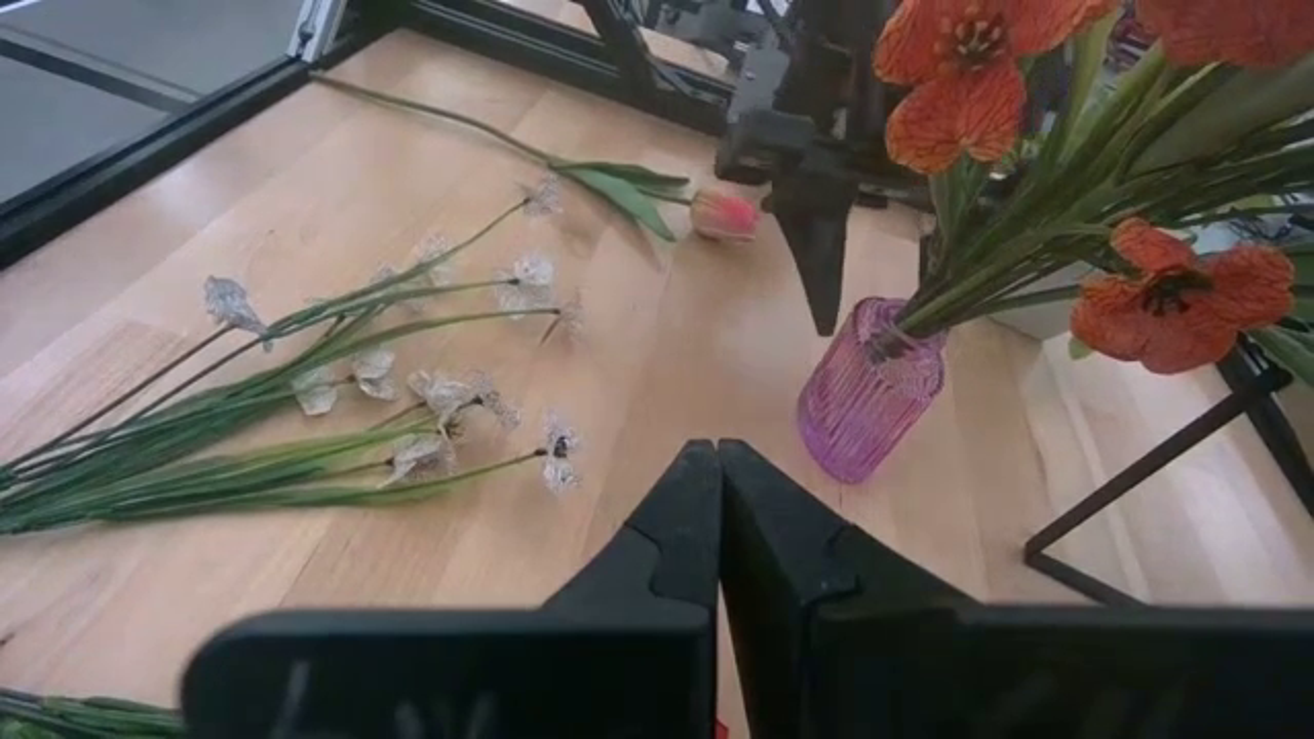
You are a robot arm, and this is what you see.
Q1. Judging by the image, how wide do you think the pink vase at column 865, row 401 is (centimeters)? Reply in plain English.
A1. Width-wise, the pink vase at column 865, row 401 comes in at 4.8 cm.

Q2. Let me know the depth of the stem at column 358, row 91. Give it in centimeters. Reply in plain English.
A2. The z-distance from the camera to the stem at column 358, row 91 is 47.0 cm.

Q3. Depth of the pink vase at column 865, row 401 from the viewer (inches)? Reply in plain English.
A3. The camera is separated from the pink vase at column 865, row 401 by 11.5 in.

